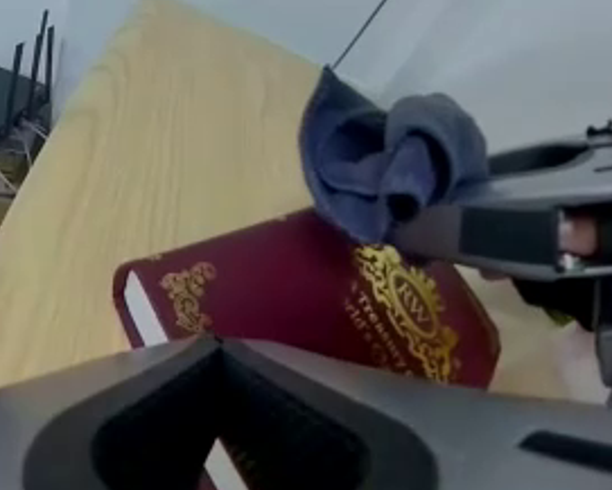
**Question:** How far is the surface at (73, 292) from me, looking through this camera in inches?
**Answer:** About 5.4 inches.

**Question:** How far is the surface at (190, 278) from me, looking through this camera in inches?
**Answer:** About 5.2 inches.

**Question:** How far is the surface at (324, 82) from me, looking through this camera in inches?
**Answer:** About 5.2 inches.

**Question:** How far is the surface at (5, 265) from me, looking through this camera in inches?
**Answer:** About 4.7 inches.

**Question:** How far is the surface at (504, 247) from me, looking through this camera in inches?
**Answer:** About 4.6 inches.

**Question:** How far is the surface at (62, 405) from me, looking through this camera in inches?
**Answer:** About 2.3 inches.

